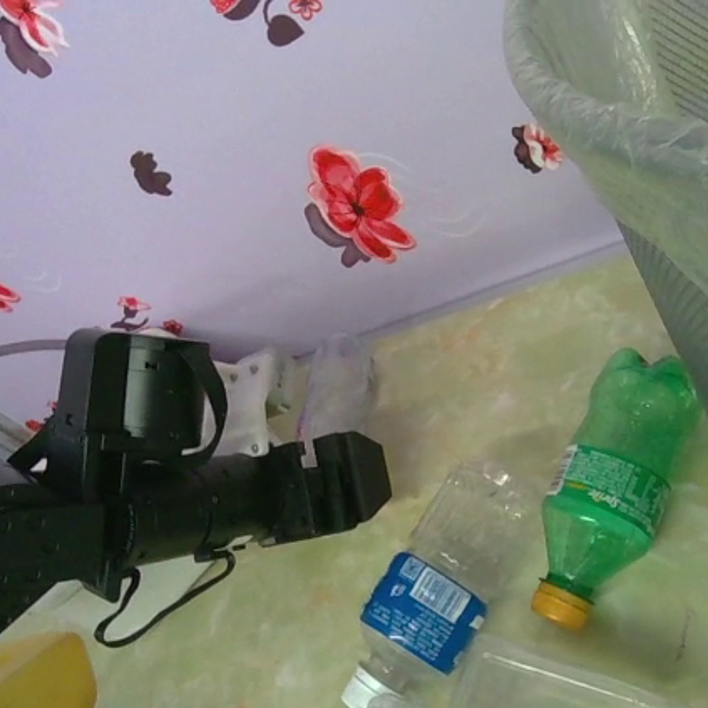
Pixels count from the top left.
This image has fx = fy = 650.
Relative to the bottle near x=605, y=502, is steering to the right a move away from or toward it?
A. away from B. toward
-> B. toward
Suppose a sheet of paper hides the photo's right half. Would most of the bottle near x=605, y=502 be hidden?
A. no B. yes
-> B. yes
